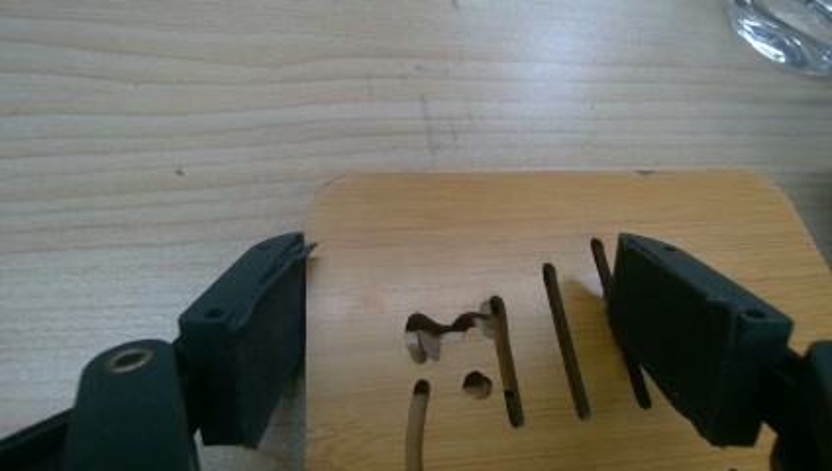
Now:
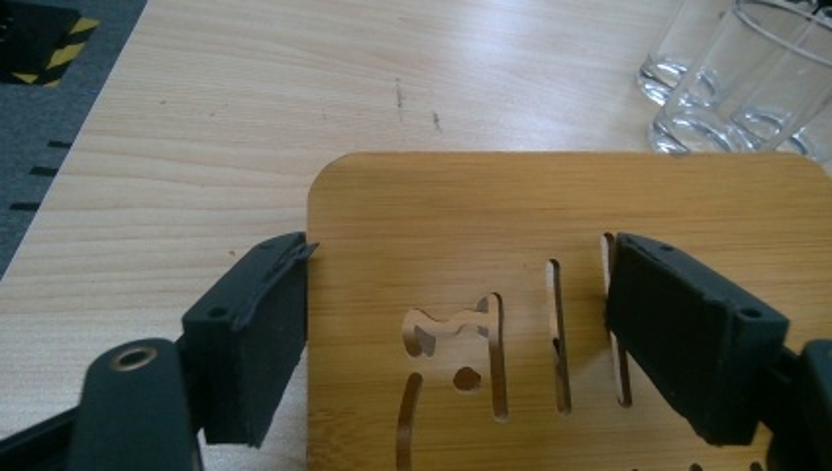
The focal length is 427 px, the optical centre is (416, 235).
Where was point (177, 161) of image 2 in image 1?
[102, 52]
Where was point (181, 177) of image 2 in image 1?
[108, 73]
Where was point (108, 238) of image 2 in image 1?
[4, 156]
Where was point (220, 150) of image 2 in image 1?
[162, 36]
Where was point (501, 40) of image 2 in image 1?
out of view
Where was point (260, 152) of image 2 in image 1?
[216, 38]
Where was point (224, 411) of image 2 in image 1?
on the gripper
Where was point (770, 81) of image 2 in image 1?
out of view
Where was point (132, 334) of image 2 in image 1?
[40, 287]
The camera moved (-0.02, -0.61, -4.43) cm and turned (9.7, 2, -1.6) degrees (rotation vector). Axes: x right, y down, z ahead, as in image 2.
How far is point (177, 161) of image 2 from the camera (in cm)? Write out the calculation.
Same point in image 1: (102, 52)
Lens distortion: small
With the camera's turn undone = (102, 52) rotated by (-9.7, -2, 1.6) degrees = (102, 121)
Parallax in x = 102 - 177 = -75 px
Pixels from centre = 102 - 416 = -314 px
Depth = (focal length * move right - pixels from centre * move ahead) / parallax = (427 * (-0.02) - (-314) * (-4.43)) / (-75) = (-8.54 - 1391.02) / (-75) = -1399.56 / (-75) = 18.7 cm
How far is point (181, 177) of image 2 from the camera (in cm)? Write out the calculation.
Same point in image 1: (108, 73)
Lens distortion: small
With the camera's turn undone = (108, 73) rotated by (-9.7, -2, 1.6) degrees = (105, 140)
Parallax in x = 105 - 181 = -76 px
Pixels from centre = 105 - 416 = -311 px
Depth = (focal length * move right - pixels from centre * move ahead) / parallax = (427 * (-0.02) - (-311) * (-4.43)) / (-76) = (-8.54 - 1377.73) / (-76) = -1386.27 / (-76) = 18.2 cm
